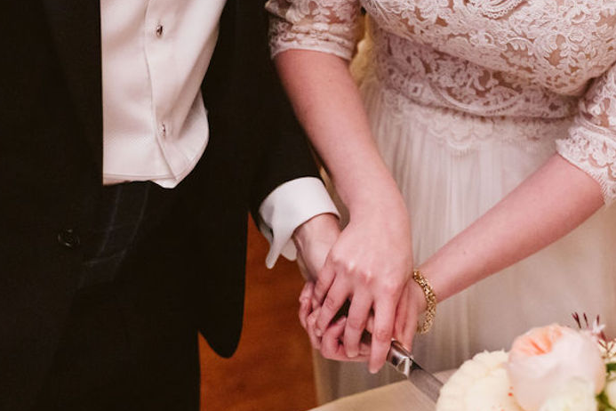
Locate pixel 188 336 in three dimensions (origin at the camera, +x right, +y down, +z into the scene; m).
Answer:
(-0.20, 0.21, 1.53)

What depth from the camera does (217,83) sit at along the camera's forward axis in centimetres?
137

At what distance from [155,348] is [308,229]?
1.01ft

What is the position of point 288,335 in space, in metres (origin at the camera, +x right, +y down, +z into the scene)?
(-0.07, 0.47, 3.33)

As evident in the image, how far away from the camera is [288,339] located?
3314 mm

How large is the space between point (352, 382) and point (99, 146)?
84cm

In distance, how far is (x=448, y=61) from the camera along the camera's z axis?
5.17ft

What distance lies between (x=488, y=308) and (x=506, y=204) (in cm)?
35

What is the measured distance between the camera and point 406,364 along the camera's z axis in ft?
4.12

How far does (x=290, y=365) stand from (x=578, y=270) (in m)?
1.63

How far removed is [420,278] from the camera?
4.54ft

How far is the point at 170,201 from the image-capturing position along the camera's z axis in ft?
4.40

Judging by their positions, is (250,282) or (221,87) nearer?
(221,87)

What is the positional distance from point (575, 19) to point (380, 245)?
0.43 m

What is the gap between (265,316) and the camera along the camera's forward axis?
3.44 meters

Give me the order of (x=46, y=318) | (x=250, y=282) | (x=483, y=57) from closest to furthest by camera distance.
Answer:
(x=46, y=318)
(x=483, y=57)
(x=250, y=282)

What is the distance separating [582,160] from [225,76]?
0.54 meters

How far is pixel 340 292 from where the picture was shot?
1.31 meters

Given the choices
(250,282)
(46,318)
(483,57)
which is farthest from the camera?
(250,282)

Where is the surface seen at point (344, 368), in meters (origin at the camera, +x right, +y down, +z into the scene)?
(0.07, 0.31, 1.79)

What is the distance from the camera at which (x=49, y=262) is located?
1217 millimetres

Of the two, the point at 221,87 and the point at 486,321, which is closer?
the point at 221,87

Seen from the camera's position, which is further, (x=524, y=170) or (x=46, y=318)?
(x=524, y=170)
